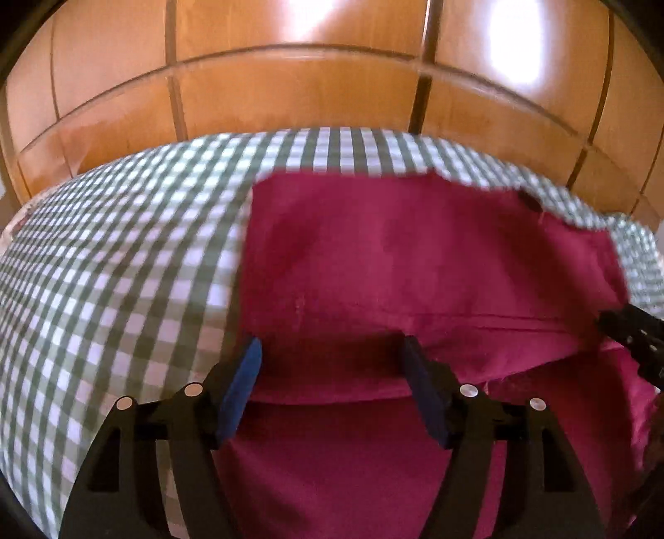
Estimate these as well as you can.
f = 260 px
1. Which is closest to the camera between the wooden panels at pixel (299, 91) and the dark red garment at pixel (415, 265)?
the dark red garment
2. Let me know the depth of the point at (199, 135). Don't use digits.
thirty-one centimetres
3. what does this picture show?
a dark red piece of fabric, partly folded, lies on a green and white checked cloth with black gripper parts reaching in over it.
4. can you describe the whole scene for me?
a wide-angle view looks down at a dark red piece of fabric, partly folded over itself, on a green and white checked cloth. shiny brown panels with dark seams curve across the top of the view. black gripper parts, some with blue inner faces, come in from the bottom and right.
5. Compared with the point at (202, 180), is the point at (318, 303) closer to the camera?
yes
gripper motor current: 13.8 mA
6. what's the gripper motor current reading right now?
it's reading 13.8 mA.
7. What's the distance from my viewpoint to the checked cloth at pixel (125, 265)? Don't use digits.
fourteen centimetres
